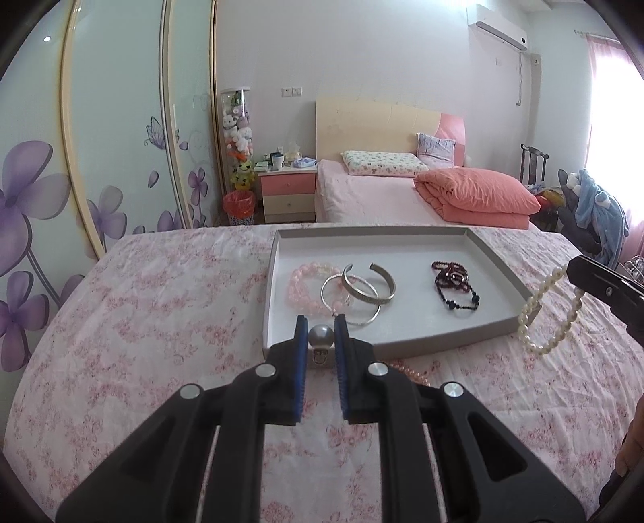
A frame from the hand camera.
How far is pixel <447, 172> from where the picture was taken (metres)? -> Approximately 1.221 m.
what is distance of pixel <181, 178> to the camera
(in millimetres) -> Approximately 1276 mm.
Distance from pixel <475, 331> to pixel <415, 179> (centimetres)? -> Somewhere around 154.4 cm.
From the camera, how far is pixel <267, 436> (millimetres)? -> I'd estimate 155 mm.
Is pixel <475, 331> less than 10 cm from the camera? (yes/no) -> No.
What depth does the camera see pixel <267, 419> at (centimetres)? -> The depth is 6.1 cm.
